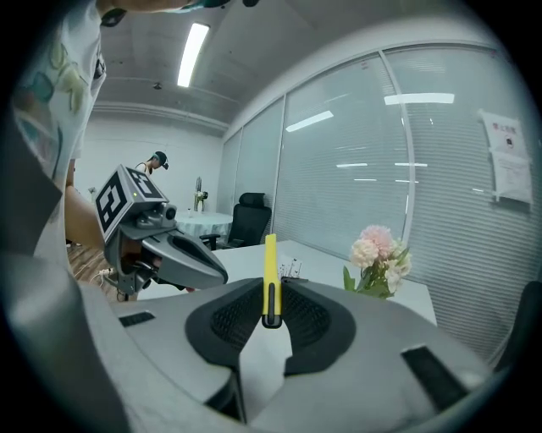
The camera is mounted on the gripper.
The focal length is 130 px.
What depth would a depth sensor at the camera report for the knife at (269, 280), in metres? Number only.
0.11

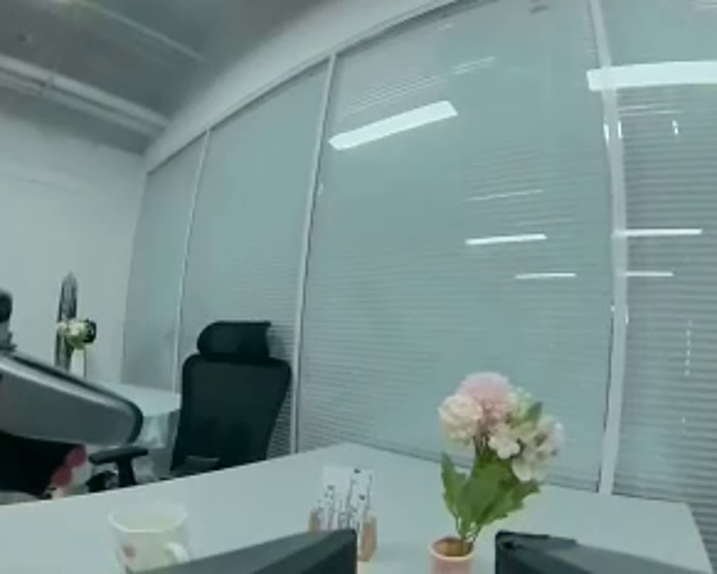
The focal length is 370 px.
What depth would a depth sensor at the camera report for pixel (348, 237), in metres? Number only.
1.38

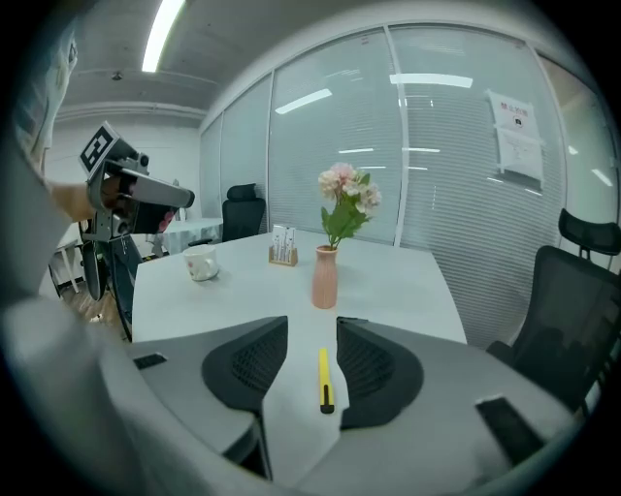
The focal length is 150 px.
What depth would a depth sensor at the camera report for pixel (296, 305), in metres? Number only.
0.31

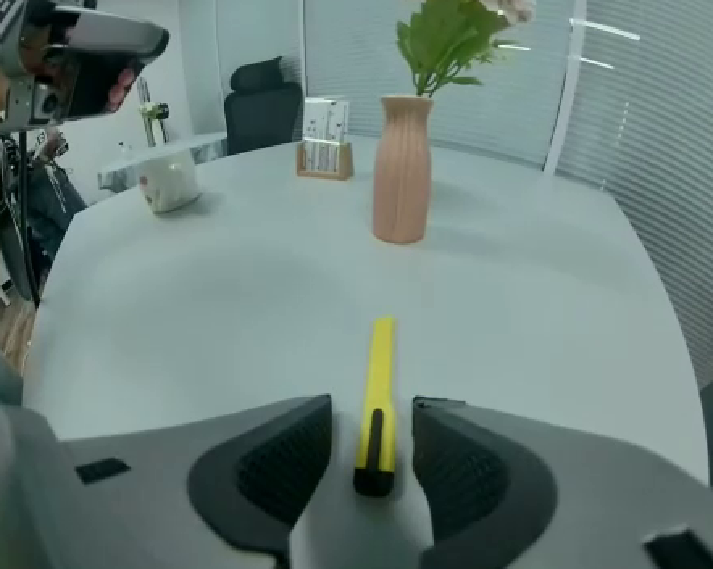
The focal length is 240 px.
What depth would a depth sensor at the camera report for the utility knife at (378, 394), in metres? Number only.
0.12

